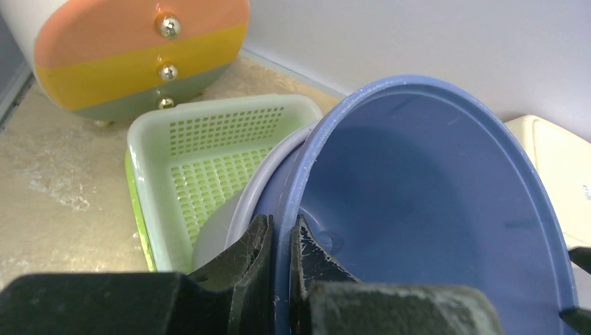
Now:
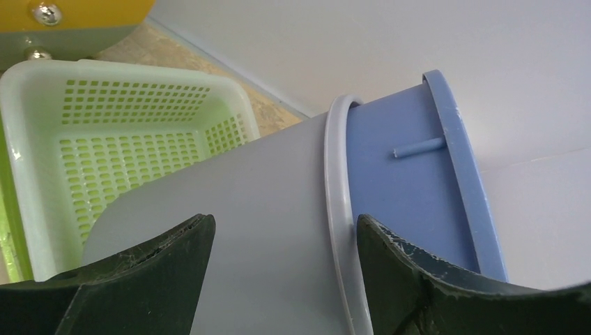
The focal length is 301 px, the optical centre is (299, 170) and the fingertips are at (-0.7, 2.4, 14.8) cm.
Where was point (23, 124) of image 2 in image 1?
[143, 160]
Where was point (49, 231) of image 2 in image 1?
[166, 238]
